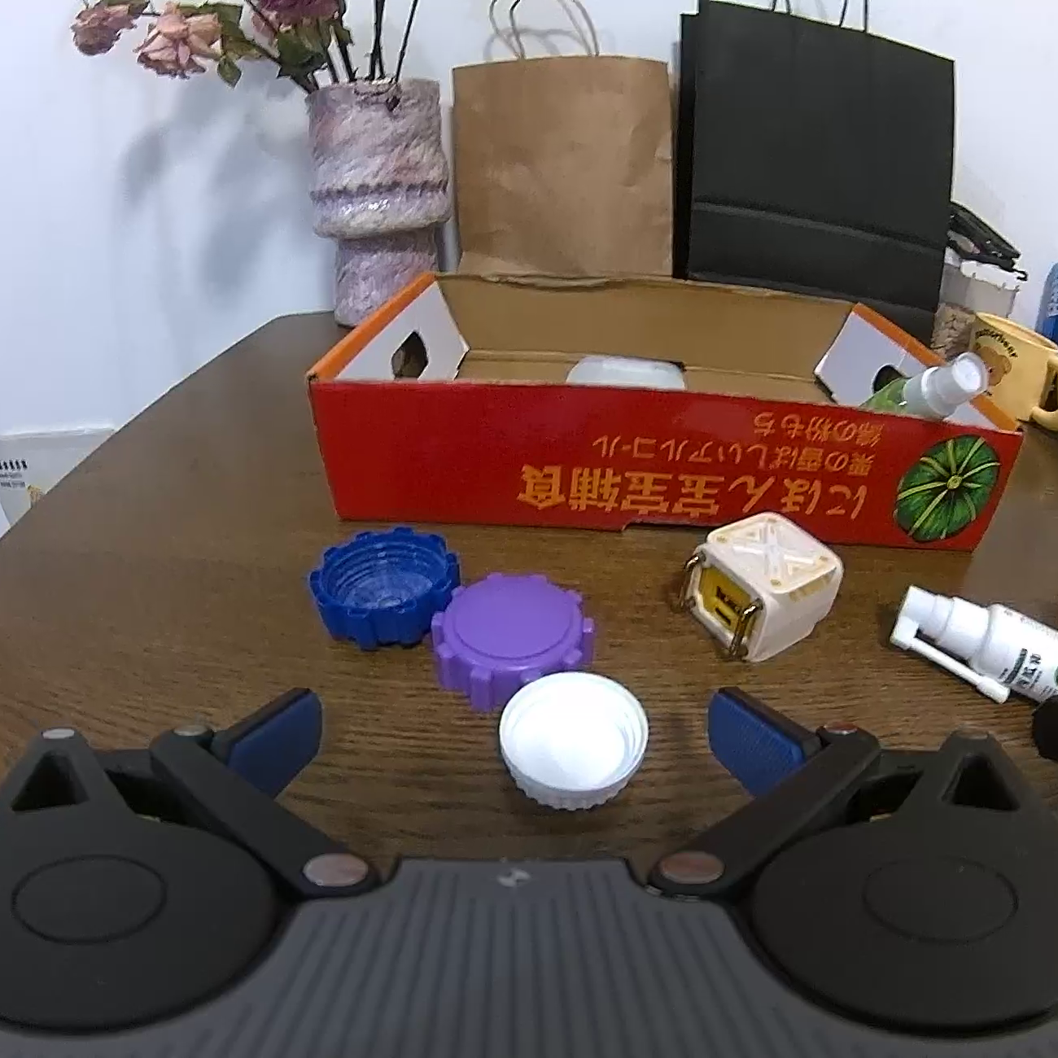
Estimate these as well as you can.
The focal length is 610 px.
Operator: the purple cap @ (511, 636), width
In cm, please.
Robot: roughly 5.5 cm
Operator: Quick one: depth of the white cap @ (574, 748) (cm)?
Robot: roughly 15.9 cm
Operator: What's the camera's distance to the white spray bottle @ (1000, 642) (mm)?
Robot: roughly 173 mm
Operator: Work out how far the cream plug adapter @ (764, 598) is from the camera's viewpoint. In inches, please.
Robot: roughly 7.3 in
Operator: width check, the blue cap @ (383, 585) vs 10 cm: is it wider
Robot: nope
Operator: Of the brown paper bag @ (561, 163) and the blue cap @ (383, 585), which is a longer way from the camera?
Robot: the brown paper bag
